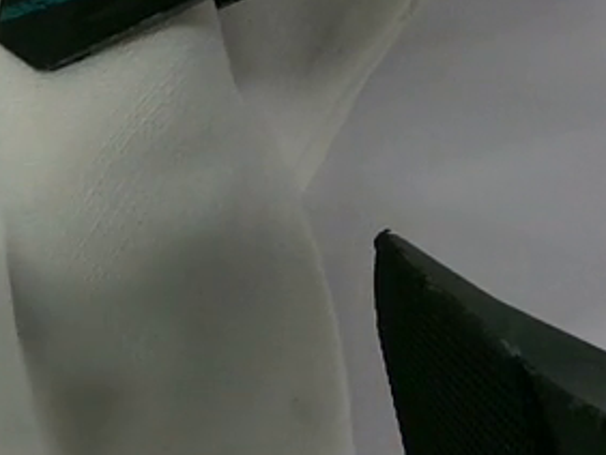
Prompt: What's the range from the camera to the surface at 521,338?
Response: I'd say 10.3 cm.

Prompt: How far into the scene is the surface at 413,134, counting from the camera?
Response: Somewhere near 19.1 cm.

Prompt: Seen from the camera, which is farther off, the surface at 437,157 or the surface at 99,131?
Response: Looks like the surface at 437,157.

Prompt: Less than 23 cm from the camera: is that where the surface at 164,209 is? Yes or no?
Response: Yes

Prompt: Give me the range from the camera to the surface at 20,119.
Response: Depth: 15.1 cm.

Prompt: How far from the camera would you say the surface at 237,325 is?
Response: About 17.2 cm from the camera.

